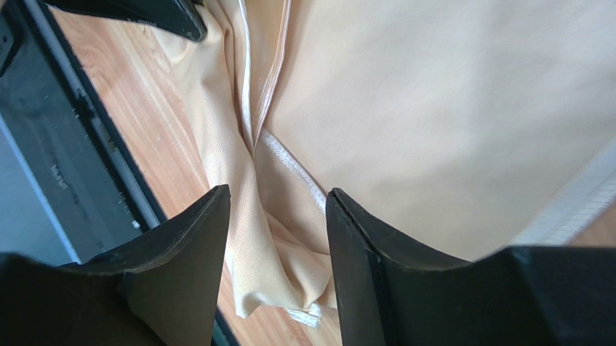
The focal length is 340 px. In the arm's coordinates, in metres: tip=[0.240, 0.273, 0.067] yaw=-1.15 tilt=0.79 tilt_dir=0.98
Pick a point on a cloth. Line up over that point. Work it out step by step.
Cloth: at (407, 85)
Going straight down, the gripper lands at: (323, 163)
Error right in the picture ≈ 0.042 m
Error up in the picture ≈ 0.046 m
Picture right, in the arm's axes = (cos(yaw), sin(yaw)) = (cos(-1.15), sin(-1.15)) = (0.408, -0.913)
Picture up, in the arm's axes = (-sin(yaw), cos(yaw)) = (0.913, 0.408)
Move = error right × picture right + error up × picture up = 0.042 × (0.408, -0.913) + 0.046 × (0.913, 0.408) = (0.059, -0.020) m
Target = tip + move = (0.240, 0.273) + (0.059, -0.020) = (0.299, 0.253) m
Length of the move = √(0.059² + (-0.020)²) = 0.062 m
Already lined up (within 0.02 m)? 0.062 ≥ 0.02, so no
